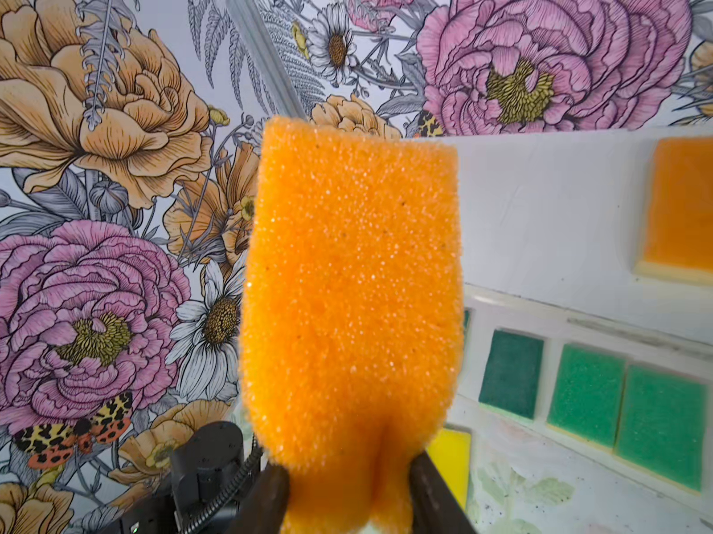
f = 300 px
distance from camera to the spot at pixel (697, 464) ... 31.6 centimeters
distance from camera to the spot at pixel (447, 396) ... 7.7 centimeters
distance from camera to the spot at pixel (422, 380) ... 7.6 centimeters
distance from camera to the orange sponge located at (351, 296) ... 7.8 centimeters
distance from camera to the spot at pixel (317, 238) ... 7.9 centimeters
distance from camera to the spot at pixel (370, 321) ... 7.7 centimeters
